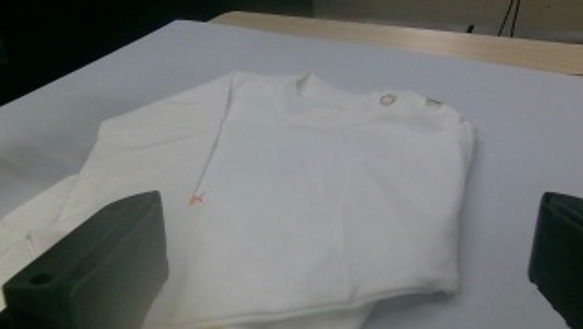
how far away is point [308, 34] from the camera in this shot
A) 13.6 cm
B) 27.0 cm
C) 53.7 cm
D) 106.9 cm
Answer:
C
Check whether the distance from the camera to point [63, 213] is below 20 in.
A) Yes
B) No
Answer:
A
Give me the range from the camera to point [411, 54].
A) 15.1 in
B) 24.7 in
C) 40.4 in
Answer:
A
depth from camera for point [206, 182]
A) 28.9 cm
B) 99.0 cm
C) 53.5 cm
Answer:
A
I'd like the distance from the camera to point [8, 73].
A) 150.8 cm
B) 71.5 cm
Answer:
B
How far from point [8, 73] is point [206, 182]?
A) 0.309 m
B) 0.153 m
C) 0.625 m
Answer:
C
